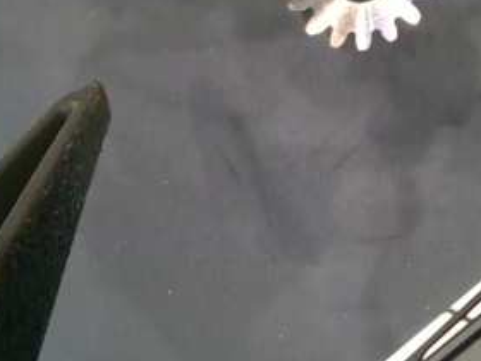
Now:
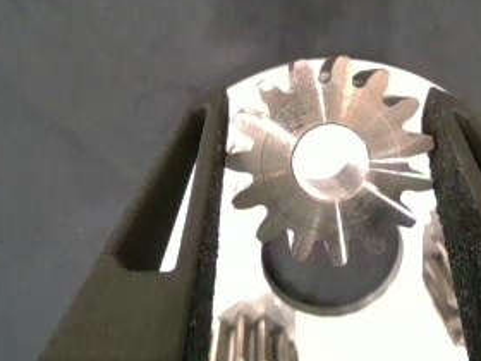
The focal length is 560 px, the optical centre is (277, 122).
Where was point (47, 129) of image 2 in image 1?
out of view
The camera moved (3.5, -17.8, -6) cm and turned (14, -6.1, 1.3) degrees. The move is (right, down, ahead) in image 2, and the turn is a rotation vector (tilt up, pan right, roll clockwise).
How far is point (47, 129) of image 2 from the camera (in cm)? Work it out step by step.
In image 1: out of view, so can't triangulate
Depth by eye ≈ 19.2 cm
